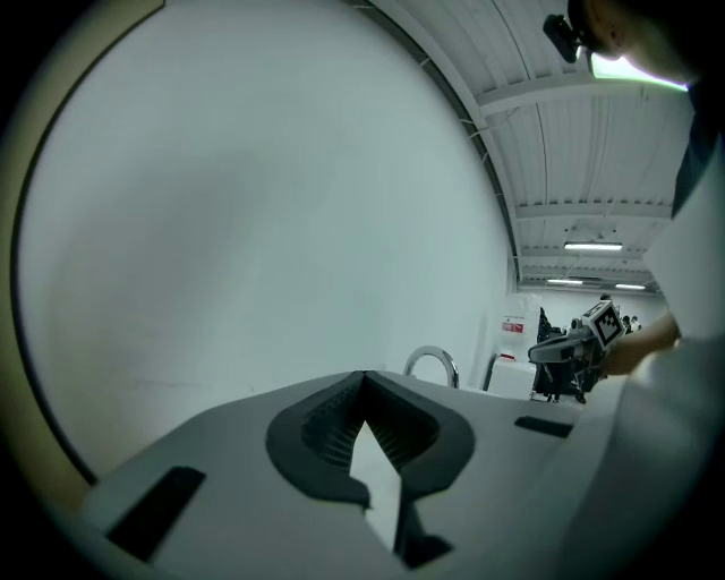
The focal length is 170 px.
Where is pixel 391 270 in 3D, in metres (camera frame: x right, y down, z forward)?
(0.077, -0.053, 0.464)

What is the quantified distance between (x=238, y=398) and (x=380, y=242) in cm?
45.1

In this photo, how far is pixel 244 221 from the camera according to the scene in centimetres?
23.6

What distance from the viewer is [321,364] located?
337mm

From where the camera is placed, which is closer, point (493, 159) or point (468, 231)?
point (468, 231)

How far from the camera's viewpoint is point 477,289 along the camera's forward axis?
3.471ft

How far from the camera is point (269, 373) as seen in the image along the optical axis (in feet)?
0.881

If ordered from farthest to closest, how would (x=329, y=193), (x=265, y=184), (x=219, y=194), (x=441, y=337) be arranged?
(x=441, y=337)
(x=329, y=193)
(x=265, y=184)
(x=219, y=194)

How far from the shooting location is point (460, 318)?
85.1 cm

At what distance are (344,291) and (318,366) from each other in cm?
16.8

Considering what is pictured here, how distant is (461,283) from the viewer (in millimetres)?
835

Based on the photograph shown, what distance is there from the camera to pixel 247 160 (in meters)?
0.222

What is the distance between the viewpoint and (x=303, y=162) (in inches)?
11.34

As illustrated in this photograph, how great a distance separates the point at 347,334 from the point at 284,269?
0.194 m

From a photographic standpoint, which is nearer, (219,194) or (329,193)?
(219,194)

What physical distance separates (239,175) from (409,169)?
0.521 meters

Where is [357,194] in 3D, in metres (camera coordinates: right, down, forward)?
(-0.014, -0.227, 0.378)

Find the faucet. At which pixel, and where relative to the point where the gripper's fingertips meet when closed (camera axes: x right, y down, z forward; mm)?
(453,370), offset (181, 117, 206)
